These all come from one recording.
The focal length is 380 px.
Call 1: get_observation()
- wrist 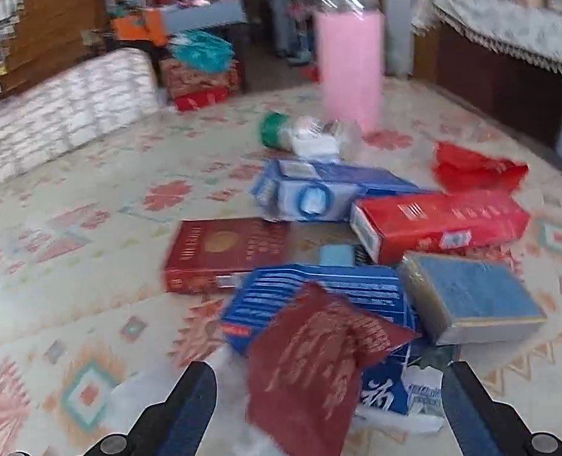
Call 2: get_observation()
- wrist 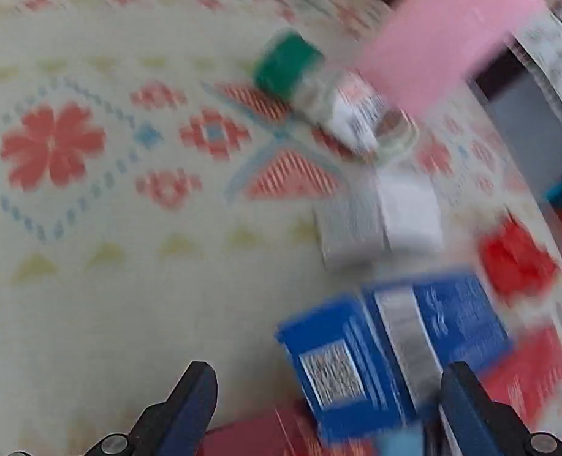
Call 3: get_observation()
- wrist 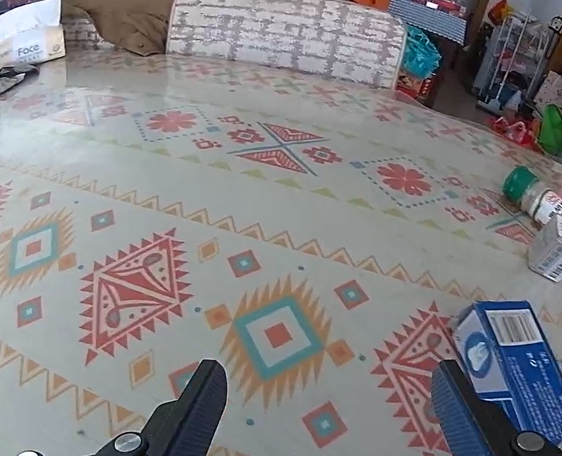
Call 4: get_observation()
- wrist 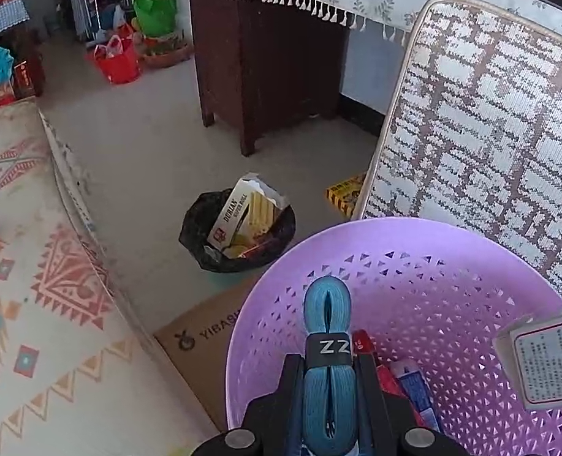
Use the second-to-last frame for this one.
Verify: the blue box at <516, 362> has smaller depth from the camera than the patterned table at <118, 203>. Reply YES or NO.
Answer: YES
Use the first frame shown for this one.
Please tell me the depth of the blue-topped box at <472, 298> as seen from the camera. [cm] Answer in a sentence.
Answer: Seen from the camera, the blue-topped box at <472, 298> lies at a depth of 17.4 cm.
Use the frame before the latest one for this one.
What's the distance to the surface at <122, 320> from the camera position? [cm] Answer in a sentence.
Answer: Relative to the camera, the surface at <122, 320> sits at a depth of 19.9 cm.
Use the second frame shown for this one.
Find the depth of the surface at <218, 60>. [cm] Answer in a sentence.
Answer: From the lens, the surface at <218, 60> is about 22.6 cm away.
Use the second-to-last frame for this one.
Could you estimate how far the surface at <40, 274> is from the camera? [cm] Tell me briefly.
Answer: The surface at <40, 274> sits 21.5 cm from the camera.
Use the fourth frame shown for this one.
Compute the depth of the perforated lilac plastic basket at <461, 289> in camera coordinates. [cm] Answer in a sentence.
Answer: From where the picture was taken, the perforated lilac plastic basket at <461, 289> is about 24.5 cm away.
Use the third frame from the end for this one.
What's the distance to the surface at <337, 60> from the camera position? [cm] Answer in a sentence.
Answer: Relative to the camera, the surface at <337, 60> sits at a depth of 28.0 cm.
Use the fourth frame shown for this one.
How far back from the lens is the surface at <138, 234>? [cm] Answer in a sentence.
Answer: Relative to the camera, the surface at <138, 234> sits at a depth of 131.3 cm.
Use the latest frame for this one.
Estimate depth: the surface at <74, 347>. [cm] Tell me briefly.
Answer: The surface at <74, 347> is at a depth of 19.1 cm.
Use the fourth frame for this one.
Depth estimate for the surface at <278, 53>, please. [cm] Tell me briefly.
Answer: The surface at <278, 53> is at a depth of 134.3 cm.
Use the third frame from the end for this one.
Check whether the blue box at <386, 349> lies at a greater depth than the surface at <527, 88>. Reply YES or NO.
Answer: NO
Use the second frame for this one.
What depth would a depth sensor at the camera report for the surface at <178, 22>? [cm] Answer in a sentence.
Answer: Measured from the camera, the surface at <178, 22> is 23.2 cm away.
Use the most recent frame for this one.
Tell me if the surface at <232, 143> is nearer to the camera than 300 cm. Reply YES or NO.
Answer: YES
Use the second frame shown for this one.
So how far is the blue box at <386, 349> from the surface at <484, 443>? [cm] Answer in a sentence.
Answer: The 3D distance between the blue box at <386, 349> and the surface at <484, 443> comes to 4.4 cm.
